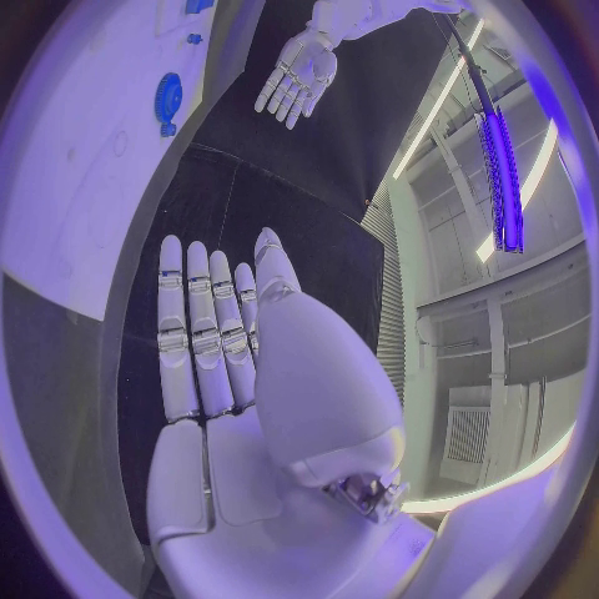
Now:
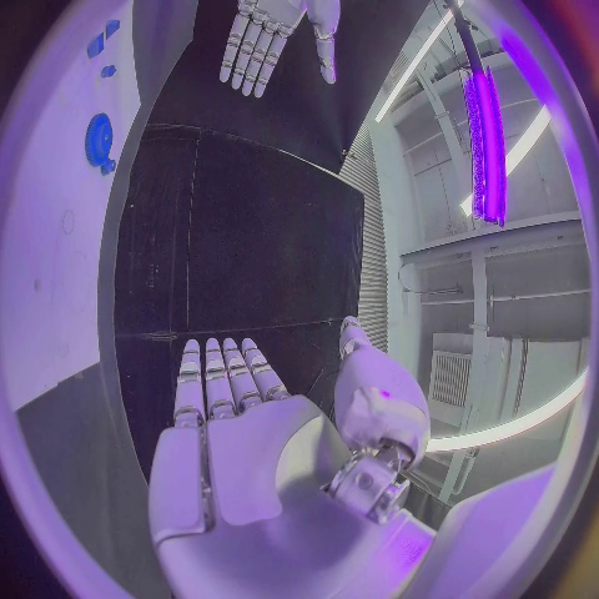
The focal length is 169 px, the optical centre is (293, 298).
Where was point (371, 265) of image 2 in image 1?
[389, 315]
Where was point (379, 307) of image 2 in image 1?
[397, 359]
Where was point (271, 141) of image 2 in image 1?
[301, 183]
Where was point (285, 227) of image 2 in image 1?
[310, 266]
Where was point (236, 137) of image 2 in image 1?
[270, 174]
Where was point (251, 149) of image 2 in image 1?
[283, 187]
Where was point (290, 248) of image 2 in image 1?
[313, 287]
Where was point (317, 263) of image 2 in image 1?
[339, 306]
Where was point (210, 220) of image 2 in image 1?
[239, 244]
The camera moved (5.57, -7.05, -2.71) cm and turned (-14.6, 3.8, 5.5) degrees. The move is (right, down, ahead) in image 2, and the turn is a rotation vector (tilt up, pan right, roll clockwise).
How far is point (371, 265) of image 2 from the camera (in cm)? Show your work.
Match in image 1: (389, 315)
Lens distortion: too large to triangulate
Depth by eye ≈ 143.1 cm
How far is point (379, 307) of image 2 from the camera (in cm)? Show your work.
Match in image 1: (397, 359)
Lens distortion: too large to triangulate
Depth by eye ≈ 148.6 cm
